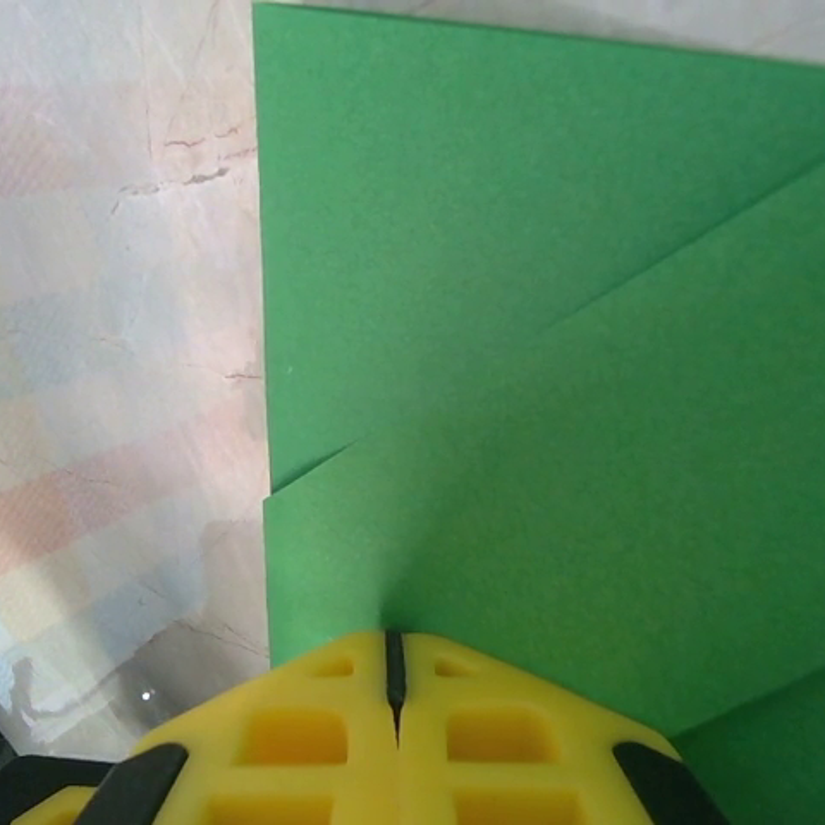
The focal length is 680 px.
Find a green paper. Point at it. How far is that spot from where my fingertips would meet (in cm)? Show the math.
Where the fingertips would meet: pixel (399, 669), depth ≈ 9.3 cm
Green paper: pixel (678, 507), depth ≈ 5.8 cm
Ahead = object depth - fingertip depth = 5.8 - 9.3 = -3.5 cm
Right of the fingertips ≈ 2.4 cm
Down from the fingertips ≈ -2.7 cm
Total distance = sqrt(ahead^2 + right^2 + down^2) = sqrt((-3.5)^2 + 2.4^2 + (-2.7)^2) = 5.0 cm
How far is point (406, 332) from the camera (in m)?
0.071
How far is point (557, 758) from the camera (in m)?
0.063
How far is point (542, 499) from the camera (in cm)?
6.8
